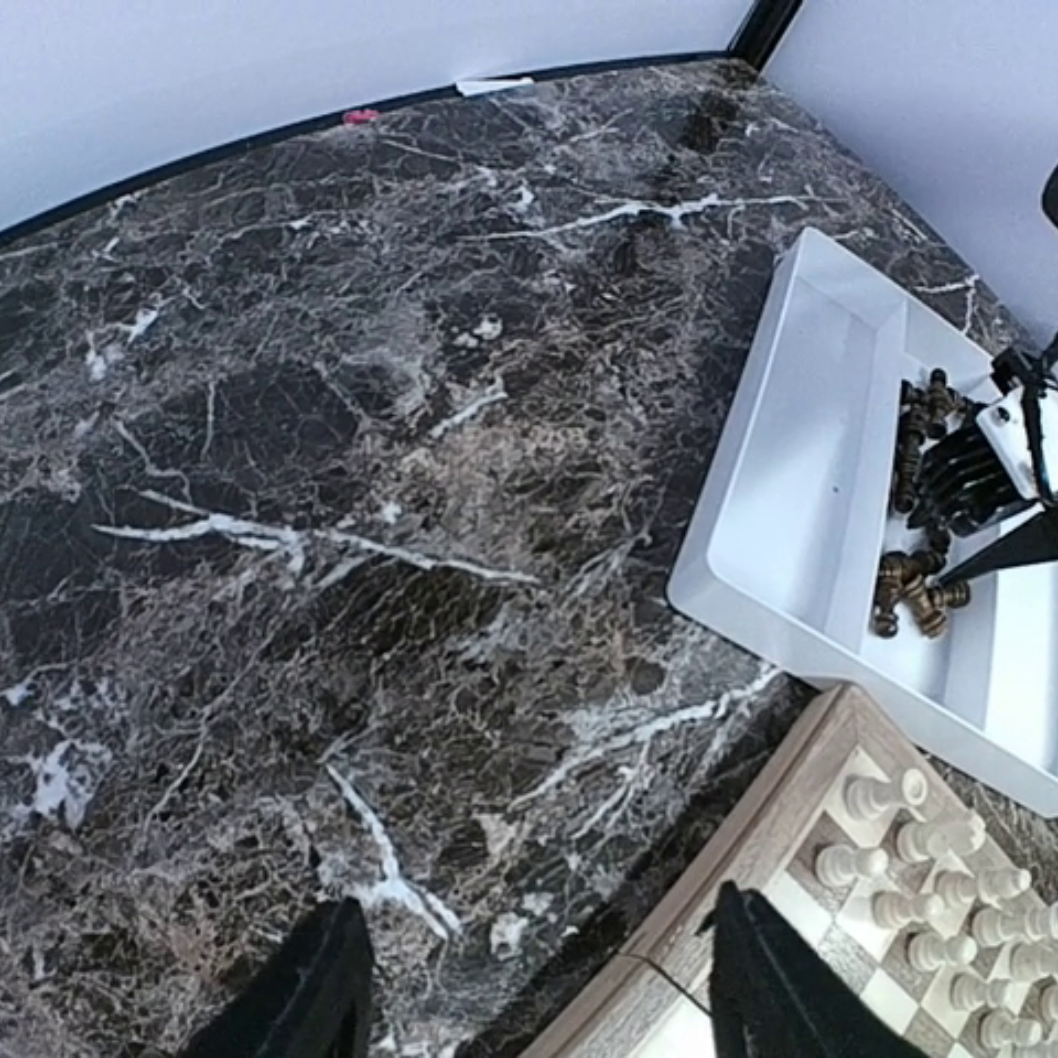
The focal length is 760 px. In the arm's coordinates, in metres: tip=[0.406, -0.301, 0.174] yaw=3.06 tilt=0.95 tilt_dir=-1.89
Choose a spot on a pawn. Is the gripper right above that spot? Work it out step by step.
Pawn: at (843, 865)
Spot straight below the gripper: (394, 917)
Offset right in the picture ~ 0.155 m
Offset up in the picture ~ 0.011 m
Picture right, in the arm's axes = (cos(yaw), sin(yaw)) = (cos(3.06), sin(3.06)) = (-0.997, 0.082)
Picture up, in the arm's axes = (-sin(yaw), cos(yaw)) = (-0.082, -0.997)
Move = offset right * picture right + offset up * picture up = 0.155 * (-0.997, 0.082) + 0.011 * (-0.082, -0.997) = (-0.155, 0.002) m
Goal = tip + move = (0.406, -0.301) + (-0.155, 0.002) = (0.251, -0.299) m
Distance to move = sqrt((-0.155)**2 + 0.002**2) = 0.155 m
Lined up (within 0.02 m)? 0.155 >= 0.02, so no
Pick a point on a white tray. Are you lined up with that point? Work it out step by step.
White tray: at (1006, 695)
Spot straight below the gripper: (394, 917)
Offset right in the picture ~ 0.311 m
Offset up in the picture ~ 0.087 m
Picture right, in the arm's axes = (cos(yaw), sin(yaw)) = (cos(3.06), sin(3.06)) = (-0.997, 0.082)
Picture up, in the arm's axes = (-sin(yaw), cos(yaw)) = (-0.082, -0.997)
Move = offset right * picture right + offset up * picture up = 0.311 * (-0.997, 0.082) + 0.087 * (-0.082, -0.997) = (-0.317, -0.061) m
Goal = tip + move = (0.406, -0.301) + (-0.317, -0.061) = (0.089, -0.362) m
Distance to move = sqrt((-0.317)**2 + (-0.061)**2) = 0.323 m
Lined up (within 0.02 m)? 0.323 >= 0.02, so no
